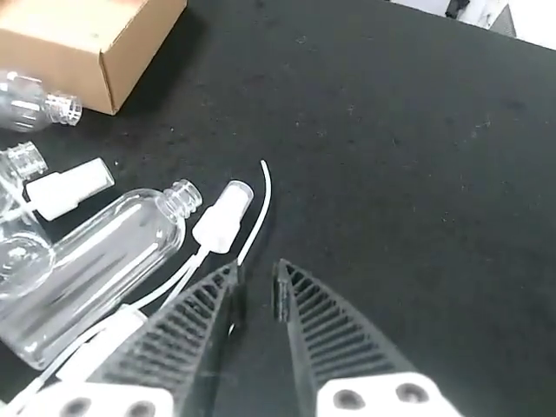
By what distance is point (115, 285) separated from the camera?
19.2 centimetres

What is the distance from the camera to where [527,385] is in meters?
0.211

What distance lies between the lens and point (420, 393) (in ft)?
0.251

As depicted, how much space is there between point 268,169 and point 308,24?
146mm

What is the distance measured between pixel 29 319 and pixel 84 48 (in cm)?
14.6

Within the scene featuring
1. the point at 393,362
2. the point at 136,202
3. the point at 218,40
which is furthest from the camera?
the point at 218,40

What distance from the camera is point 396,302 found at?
0.217 metres

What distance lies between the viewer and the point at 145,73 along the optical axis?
0.273m

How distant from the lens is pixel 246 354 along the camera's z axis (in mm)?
199

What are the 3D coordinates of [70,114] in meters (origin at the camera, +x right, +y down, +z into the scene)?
(-0.127, -0.056, 0.233)

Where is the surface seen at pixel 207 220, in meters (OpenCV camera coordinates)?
(-0.043, 0.006, 0.217)

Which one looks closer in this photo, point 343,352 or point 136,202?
point 343,352

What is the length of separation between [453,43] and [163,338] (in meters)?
0.345

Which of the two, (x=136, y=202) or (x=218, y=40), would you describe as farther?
(x=218, y=40)

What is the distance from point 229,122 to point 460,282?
0.174 m

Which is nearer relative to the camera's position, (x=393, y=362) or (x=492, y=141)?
(x=393, y=362)

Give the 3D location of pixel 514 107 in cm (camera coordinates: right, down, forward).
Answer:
(18.6, -8.2, 31.8)

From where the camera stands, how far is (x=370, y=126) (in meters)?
0.275

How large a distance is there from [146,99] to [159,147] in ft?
0.137

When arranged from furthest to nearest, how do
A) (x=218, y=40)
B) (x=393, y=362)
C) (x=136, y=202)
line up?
(x=218, y=40) > (x=136, y=202) > (x=393, y=362)

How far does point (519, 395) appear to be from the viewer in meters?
0.207

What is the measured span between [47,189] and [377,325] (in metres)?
0.186

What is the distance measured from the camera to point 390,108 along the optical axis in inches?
11.28
